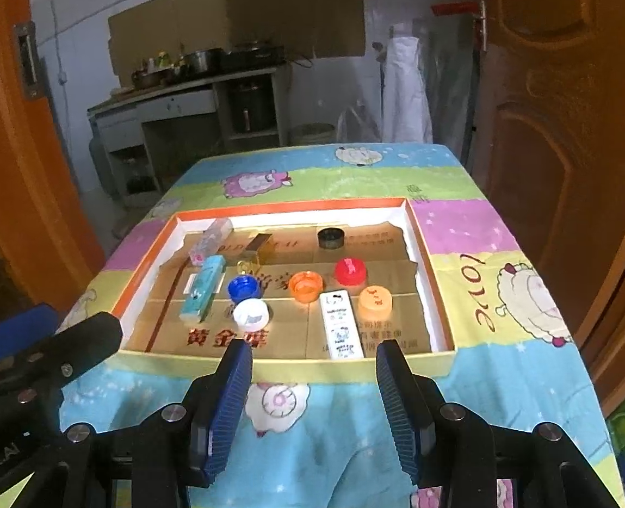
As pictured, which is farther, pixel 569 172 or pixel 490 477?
pixel 569 172

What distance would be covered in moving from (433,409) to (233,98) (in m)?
1.921

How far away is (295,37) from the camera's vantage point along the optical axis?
1.840 m

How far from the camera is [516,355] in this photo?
237mm

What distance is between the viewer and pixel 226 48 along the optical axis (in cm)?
188.7

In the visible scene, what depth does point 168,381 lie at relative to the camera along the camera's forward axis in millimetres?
253

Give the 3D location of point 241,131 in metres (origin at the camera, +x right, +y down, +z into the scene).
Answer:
(-0.410, -0.702, 1.818)

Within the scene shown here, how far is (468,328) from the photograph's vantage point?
0.268m

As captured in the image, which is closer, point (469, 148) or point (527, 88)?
point (527, 88)

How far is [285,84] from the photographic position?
177.0 centimetres

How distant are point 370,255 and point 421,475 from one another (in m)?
0.298

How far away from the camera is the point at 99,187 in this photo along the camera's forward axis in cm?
250.6

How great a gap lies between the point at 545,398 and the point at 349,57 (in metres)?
2.205

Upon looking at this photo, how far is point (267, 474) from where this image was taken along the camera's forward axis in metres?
0.187

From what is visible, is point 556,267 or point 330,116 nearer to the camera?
point 556,267

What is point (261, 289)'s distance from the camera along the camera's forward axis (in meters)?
0.326

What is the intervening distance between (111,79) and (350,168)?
95.58 inches

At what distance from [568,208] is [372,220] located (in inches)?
19.28

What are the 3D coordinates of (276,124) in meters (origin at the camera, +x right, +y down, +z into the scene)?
(-0.207, -0.732, 1.802)

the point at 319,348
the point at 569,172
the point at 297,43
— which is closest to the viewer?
the point at 319,348

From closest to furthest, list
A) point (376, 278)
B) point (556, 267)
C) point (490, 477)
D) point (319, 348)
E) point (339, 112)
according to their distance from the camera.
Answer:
point (490, 477) < point (319, 348) < point (376, 278) < point (556, 267) < point (339, 112)

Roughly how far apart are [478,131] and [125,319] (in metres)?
1.236

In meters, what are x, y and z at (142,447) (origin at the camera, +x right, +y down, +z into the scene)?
(-0.040, 0.045, 0.062)
